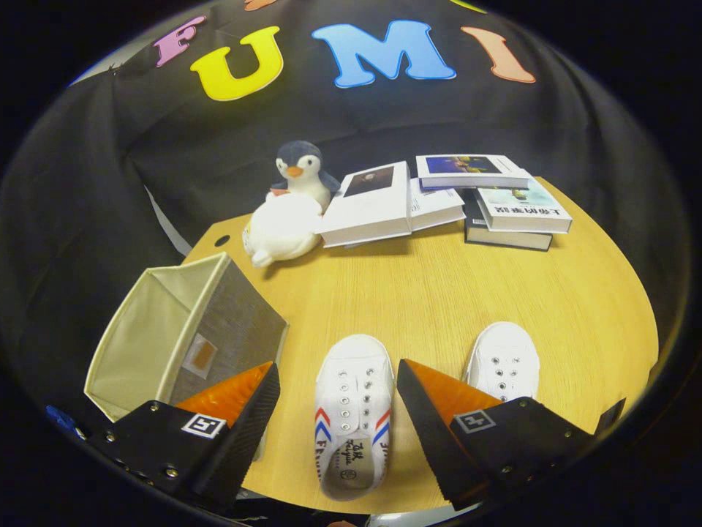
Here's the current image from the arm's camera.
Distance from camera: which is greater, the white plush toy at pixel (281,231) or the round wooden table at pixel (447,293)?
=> The white plush toy.
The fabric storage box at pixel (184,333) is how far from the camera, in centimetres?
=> 15.6 centimeters.
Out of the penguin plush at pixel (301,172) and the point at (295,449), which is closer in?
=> The point at (295,449).
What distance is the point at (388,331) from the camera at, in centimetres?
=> 30.1 centimeters.
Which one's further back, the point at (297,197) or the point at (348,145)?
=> The point at (348,145).
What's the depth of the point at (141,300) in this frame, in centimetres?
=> 26.0 centimeters.
